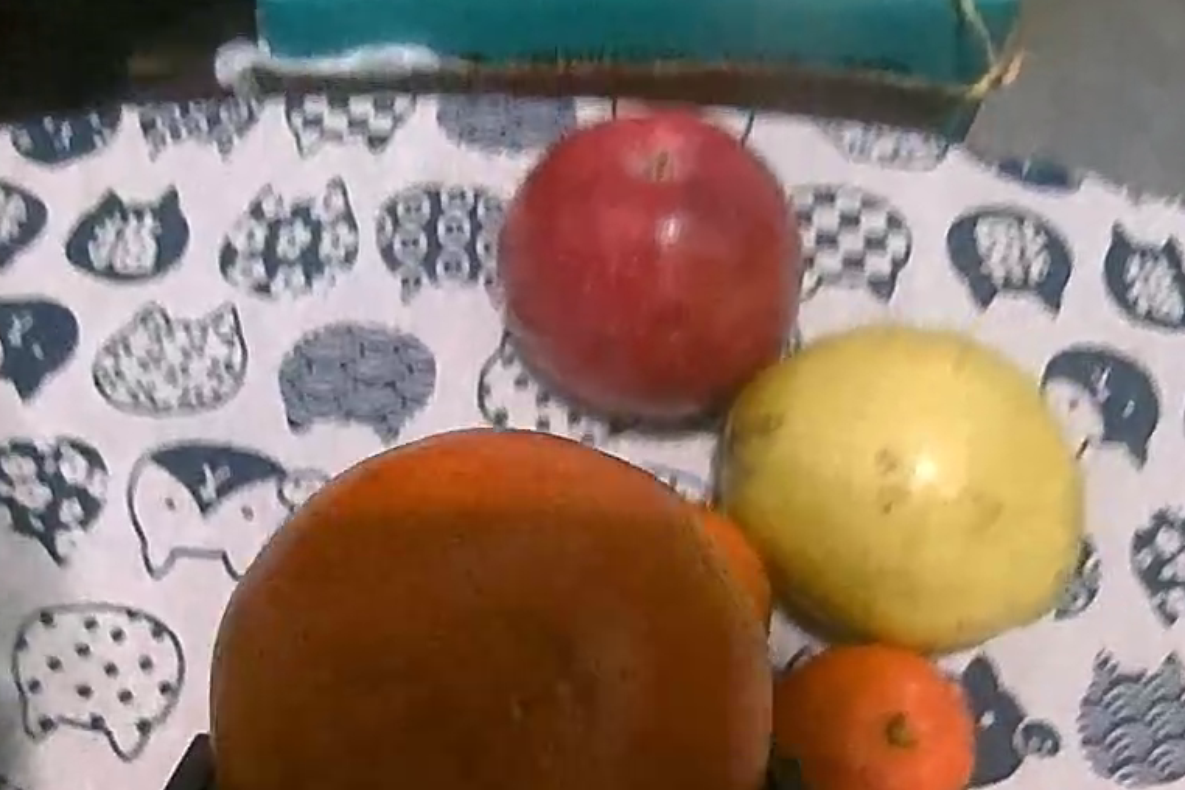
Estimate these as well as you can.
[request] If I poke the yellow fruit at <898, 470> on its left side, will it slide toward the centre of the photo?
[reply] no
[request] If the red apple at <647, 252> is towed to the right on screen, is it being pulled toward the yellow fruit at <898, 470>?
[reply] yes
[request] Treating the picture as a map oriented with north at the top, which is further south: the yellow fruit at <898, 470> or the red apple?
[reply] the yellow fruit
